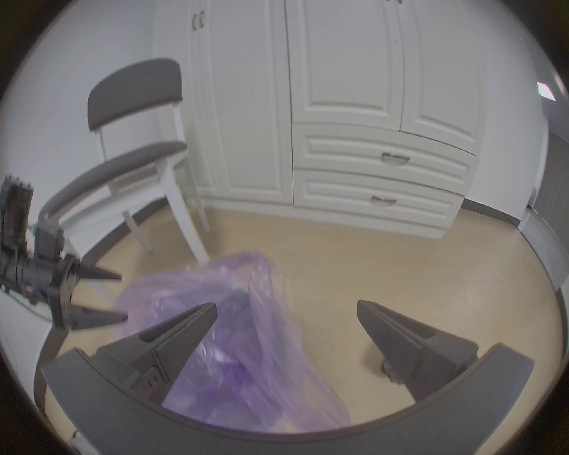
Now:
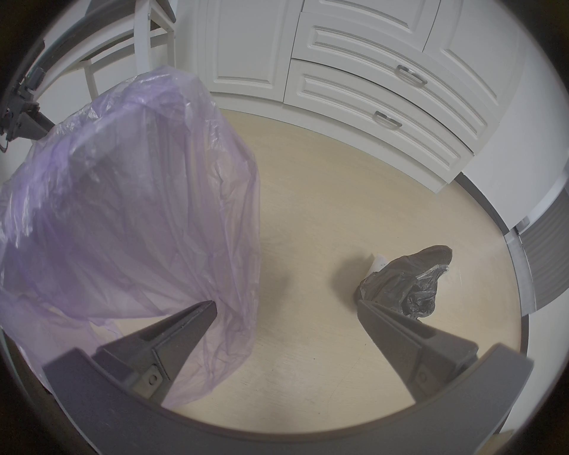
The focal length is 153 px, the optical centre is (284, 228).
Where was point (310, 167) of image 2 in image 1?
[330, 267]
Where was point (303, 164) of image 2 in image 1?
[324, 265]
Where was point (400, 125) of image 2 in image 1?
[395, 201]
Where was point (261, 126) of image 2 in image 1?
[280, 229]
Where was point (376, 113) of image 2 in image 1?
[372, 198]
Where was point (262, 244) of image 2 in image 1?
[310, 347]
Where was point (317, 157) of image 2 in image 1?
[333, 253]
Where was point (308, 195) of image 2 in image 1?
[335, 297]
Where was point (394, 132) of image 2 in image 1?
[391, 207]
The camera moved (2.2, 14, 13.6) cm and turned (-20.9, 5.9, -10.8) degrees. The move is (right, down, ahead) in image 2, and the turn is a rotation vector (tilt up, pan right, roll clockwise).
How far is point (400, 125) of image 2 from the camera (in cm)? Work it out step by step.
Same point in image 1: (395, 201)
Lens distortion: too large to triangulate
Estimated depth ~ 40.6 cm
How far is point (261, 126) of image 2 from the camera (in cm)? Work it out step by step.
Same point in image 1: (280, 229)
Lens distortion: too large to triangulate
Estimated depth ~ 53.7 cm
